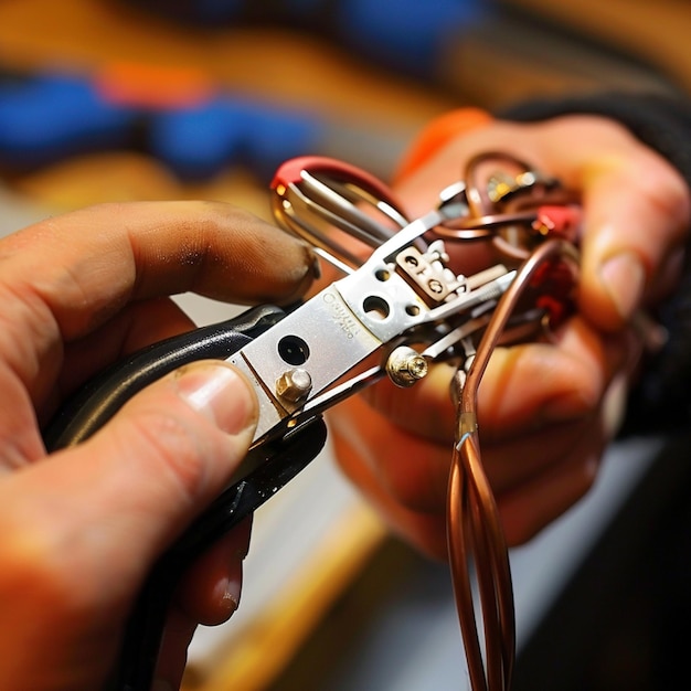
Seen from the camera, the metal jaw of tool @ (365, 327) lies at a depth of 30 centimetres.
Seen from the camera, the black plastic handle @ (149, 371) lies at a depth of 29 centimetres.
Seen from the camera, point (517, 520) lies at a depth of 40 centimetres.
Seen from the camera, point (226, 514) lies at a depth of 29 centimetres.
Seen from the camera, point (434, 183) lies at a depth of 43 centimetres.
